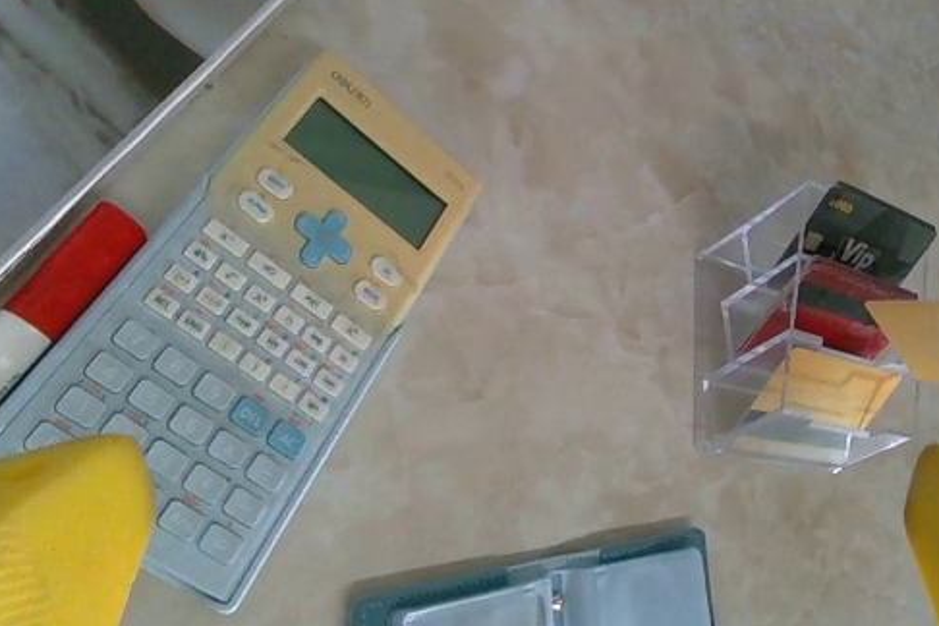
does the tool need to go right to center on the wallet near [632, 599]
Answer: Yes.
Along the gripper's pointing direction, would the wallet near [632, 599] lie beyond a 7 cm advance?
Answer: Yes.
Does the hand have to go higher or lower in its camera image to point at the wallet near [632, 599]?
Answer: down
